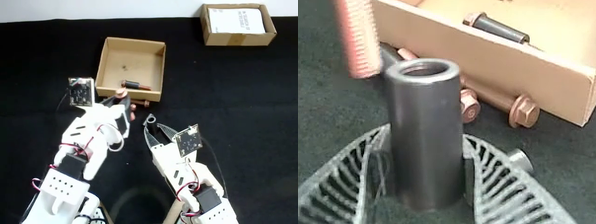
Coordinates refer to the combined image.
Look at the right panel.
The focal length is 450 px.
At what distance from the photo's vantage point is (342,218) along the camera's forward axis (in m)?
0.098

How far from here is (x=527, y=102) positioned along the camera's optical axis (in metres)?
0.260

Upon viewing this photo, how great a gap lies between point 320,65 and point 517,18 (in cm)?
14.7

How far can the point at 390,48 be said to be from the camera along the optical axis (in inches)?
11.93

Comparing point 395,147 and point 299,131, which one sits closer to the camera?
point 395,147

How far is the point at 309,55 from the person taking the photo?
32.5 cm

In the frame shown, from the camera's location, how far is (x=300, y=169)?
0.261 m

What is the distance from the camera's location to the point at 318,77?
30.9 centimetres

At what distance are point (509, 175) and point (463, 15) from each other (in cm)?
23.8

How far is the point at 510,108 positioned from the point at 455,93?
158 mm

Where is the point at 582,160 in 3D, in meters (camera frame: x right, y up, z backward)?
(0.074, -0.026, -0.249)

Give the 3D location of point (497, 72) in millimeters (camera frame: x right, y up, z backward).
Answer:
(30, 23, -264)

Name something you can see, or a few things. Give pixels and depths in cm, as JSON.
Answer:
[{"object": "black sleeve", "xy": [424, 123], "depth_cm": 11.0}]

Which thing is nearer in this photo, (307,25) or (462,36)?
(462,36)

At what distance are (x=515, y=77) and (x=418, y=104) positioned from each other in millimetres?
159

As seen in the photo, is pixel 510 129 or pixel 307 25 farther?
pixel 307 25

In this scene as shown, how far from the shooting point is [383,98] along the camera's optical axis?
0.291m

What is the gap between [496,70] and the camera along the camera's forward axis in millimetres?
264
